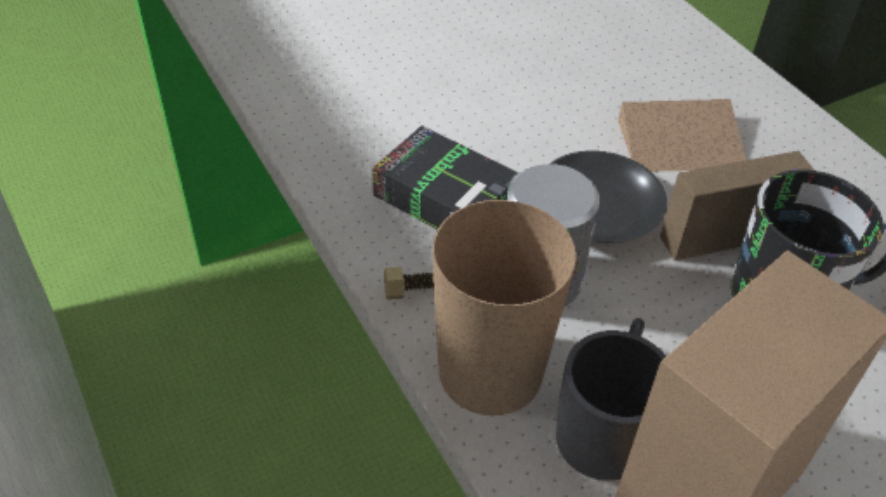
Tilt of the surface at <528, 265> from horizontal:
87 deg
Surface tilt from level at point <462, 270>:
87 deg
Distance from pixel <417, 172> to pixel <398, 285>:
5 inches
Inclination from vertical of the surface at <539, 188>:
90 deg
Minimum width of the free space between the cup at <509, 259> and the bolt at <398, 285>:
2 inches
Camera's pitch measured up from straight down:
42 deg
